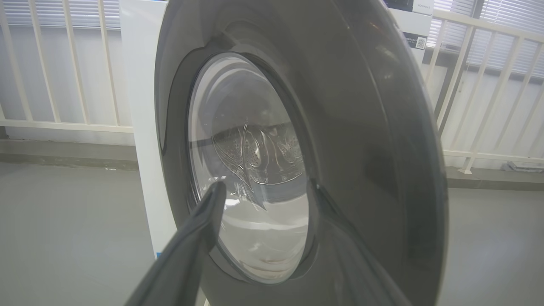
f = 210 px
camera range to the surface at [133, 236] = 78.5cm
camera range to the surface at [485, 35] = 121.5cm
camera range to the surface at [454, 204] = 123.5cm
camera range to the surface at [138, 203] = 98.2cm
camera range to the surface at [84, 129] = 130.0cm
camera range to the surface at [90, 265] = 64.6cm
